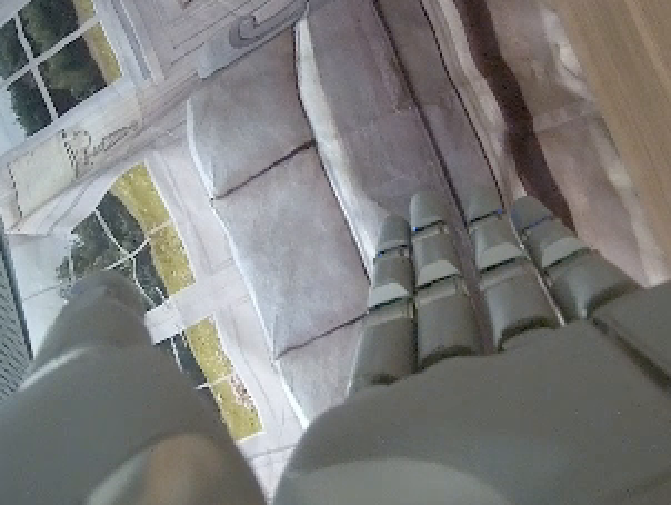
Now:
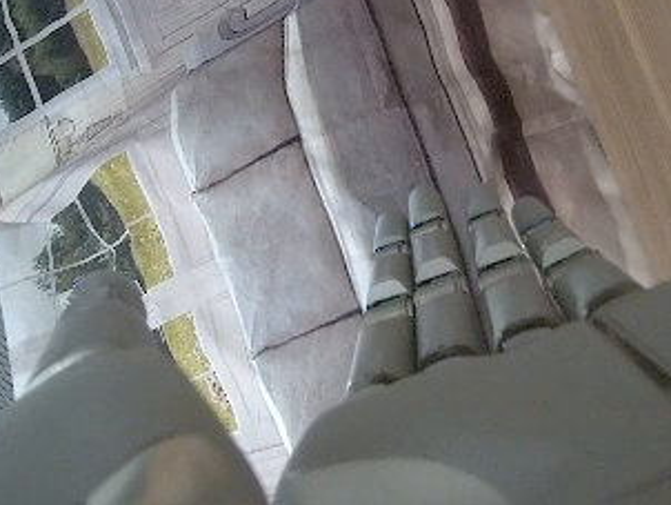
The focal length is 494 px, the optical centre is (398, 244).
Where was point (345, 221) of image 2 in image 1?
[362, 222]
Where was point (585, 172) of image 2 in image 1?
[597, 165]
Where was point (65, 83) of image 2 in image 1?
[80, 95]
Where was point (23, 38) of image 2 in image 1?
[37, 53]
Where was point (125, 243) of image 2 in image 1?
[145, 251]
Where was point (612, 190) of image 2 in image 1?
[623, 181]
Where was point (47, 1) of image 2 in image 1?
[60, 15]
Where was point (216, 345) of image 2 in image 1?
[238, 348]
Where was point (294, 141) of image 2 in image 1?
[309, 145]
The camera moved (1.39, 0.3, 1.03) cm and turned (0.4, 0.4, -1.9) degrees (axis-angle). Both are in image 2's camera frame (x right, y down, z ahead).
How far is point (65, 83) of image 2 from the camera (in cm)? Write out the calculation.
Same point in image 1: (80, 95)
Lens distortion: small, but non-square pixels can throw off triangulation
Depth: about 70.6 cm
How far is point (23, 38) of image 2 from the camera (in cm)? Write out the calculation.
Same point in image 1: (37, 53)
Lens distortion: small, but non-square pixels can throw off triangulation
Depth: about 71.6 cm
